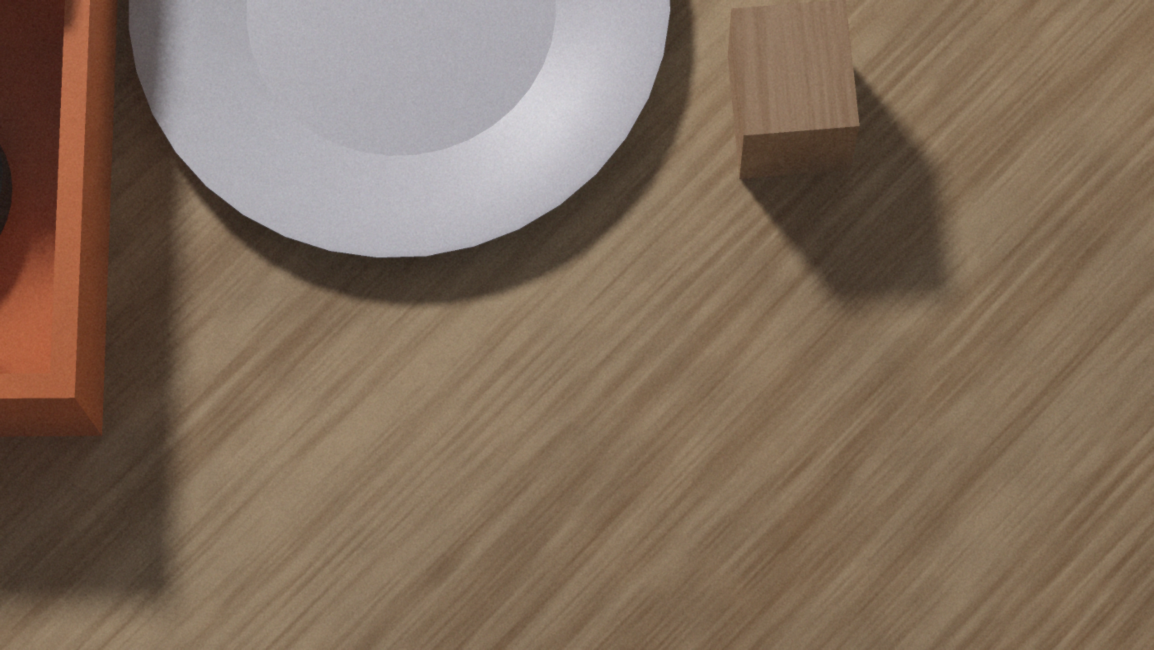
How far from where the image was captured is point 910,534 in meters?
1.478

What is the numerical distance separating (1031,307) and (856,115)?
0.131 m

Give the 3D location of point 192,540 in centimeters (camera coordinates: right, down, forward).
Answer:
(-18.0, 10.1, 148.4)

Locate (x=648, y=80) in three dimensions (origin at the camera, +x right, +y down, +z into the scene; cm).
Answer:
(3.4, -11.7, 151.8)

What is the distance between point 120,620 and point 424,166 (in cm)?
25.9

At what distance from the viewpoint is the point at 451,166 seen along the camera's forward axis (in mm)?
1521

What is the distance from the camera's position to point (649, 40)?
152.5cm

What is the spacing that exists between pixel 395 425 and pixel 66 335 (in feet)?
0.537

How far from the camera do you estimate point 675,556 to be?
1477 millimetres

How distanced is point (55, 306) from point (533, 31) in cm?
27.4

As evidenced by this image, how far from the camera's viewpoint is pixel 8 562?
1.483 m

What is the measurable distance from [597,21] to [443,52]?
76mm

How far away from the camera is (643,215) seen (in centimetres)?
152.1

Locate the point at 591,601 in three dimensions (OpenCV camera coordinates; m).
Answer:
(0.007, 0.128, 1.472)

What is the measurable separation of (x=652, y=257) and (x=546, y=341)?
2.55 inches

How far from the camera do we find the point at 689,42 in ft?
5.063

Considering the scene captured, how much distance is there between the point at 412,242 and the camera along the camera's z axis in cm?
150.1

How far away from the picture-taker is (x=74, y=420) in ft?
4.813
